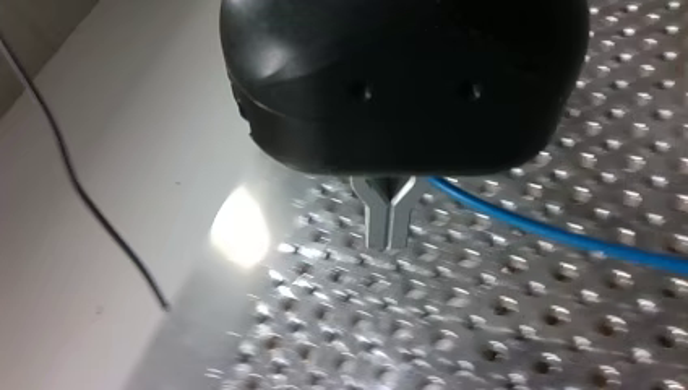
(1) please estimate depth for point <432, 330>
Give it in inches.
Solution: 8.3
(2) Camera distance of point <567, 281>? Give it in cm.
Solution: 20.3
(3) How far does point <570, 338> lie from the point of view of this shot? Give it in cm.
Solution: 19.1
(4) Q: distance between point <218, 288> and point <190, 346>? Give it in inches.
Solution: 1.3
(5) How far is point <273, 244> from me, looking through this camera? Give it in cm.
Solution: 26.9
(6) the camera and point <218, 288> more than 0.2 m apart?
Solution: Yep.
